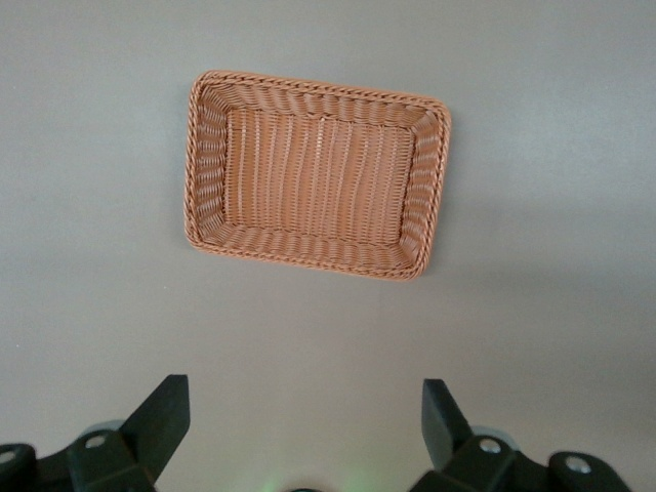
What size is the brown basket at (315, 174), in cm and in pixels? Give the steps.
True size ≈ 33.7 cm
Opposite edges: (188, 158), (441, 192)
Size in pixels = √((441 - 188)² + (192 - 158)²) = 255 px
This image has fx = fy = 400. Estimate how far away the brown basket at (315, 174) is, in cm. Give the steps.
Depth = focal length × true size / size in pixels = 400 × 33.7 / 255 = 52.9 cm
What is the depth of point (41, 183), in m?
0.598
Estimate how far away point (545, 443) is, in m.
0.638
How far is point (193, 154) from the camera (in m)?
0.528
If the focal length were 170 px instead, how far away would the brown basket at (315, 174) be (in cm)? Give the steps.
Depth = focal length × true size / size in pixels = 170 × 33.7 / 255 = 22.5 cm
